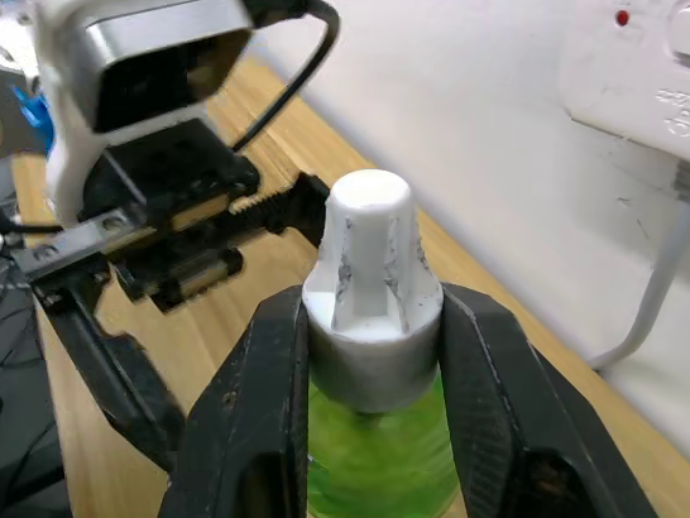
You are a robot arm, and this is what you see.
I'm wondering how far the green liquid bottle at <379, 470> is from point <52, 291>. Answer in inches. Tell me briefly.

Close to 3.9 inches.

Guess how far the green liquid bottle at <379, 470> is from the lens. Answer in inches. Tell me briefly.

Looks like 4.0 inches.

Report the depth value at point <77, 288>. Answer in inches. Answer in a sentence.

I'd say 5.3 inches.

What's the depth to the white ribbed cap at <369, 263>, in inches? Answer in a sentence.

It's 3.2 inches away.

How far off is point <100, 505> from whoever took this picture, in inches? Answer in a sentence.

I'd estimate 10.4 inches.

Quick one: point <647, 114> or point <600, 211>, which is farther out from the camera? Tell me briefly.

Point <600, 211>.

